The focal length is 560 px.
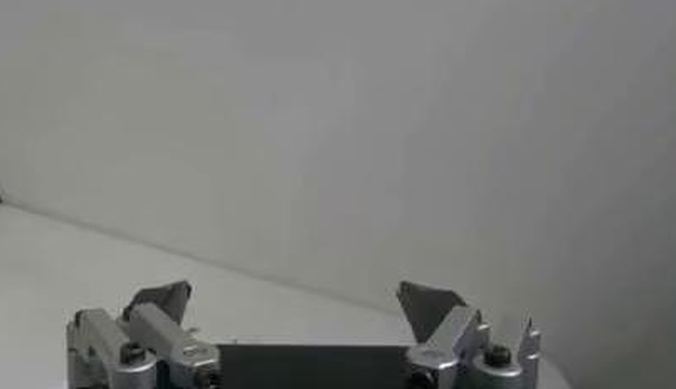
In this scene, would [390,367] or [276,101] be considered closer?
[390,367]

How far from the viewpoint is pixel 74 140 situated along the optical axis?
0.606 m

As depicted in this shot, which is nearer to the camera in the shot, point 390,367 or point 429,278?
point 390,367

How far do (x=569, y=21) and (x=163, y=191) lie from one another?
1.446 ft

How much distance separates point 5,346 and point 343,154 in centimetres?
34.8

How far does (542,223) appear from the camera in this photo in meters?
0.571

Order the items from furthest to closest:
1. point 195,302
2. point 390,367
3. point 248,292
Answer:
point 248,292, point 195,302, point 390,367

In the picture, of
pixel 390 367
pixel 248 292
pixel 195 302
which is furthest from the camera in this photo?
pixel 248 292

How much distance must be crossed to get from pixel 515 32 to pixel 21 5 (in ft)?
1.769

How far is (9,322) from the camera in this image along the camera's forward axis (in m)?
0.398

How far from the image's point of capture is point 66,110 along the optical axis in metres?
0.601

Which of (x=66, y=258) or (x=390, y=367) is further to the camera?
(x=66, y=258)

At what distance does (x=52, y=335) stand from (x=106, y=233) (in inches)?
9.16

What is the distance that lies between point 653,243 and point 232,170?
1.362 feet

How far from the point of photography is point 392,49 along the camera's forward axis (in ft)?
1.810

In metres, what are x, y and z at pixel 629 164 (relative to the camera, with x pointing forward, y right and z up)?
(0.552, 0.268, 0.029)

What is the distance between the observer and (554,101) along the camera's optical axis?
0.547m

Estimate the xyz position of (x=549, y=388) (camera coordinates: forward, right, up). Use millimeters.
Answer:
(536, 187, -173)

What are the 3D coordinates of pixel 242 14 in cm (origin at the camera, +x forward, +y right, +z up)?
(56.1, -9.9, 18.6)

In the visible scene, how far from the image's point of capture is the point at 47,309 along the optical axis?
0.430m

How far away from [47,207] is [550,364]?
57.5 centimetres

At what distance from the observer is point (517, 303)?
590 mm

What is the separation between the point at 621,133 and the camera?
54.7cm
